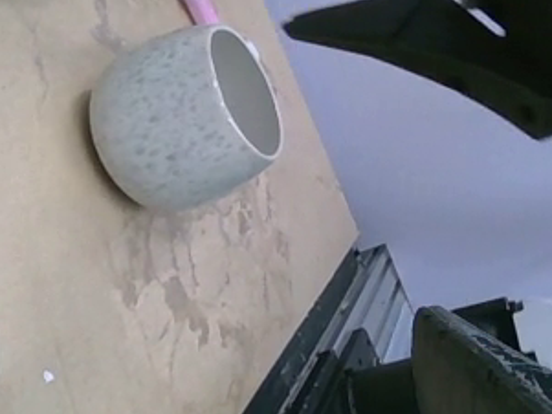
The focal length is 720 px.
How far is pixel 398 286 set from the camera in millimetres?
847

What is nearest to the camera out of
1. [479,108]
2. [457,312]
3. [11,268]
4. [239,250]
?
[11,268]

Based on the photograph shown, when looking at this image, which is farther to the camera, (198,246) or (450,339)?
(198,246)

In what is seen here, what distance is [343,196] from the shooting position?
79.4 centimetres

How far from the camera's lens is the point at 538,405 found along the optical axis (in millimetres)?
93

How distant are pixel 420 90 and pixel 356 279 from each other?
21.7 cm

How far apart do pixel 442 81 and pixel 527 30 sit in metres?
0.037

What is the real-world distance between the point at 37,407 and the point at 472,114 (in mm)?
600

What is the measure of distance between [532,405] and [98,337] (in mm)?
276

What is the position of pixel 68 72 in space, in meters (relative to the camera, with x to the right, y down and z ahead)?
(-0.116, -0.075, 0.392)

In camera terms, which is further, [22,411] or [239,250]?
[239,250]

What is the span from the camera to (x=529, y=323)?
51.3 cm

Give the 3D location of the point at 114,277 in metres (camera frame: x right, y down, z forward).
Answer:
(-0.084, 0.037, 0.368)

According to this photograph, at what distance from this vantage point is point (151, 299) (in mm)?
391

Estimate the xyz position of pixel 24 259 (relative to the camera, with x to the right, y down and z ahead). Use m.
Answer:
(-0.112, 0.023, 0.312)

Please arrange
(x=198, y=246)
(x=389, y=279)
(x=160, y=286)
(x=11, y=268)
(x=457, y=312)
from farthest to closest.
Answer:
(x=389, y=279)
(x=457, y=312)
(x=198, y=246)
(x=160, y=286)
(x=11, y=268)

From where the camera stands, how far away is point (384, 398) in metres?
0.546

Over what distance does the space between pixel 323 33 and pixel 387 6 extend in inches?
1.24

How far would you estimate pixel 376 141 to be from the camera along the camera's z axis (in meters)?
0.806

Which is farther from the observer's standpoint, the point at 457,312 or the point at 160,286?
the point at 457,312

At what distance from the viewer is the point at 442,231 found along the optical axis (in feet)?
2.683

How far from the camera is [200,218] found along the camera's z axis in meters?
0.475

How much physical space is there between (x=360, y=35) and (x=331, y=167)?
49.0 cm
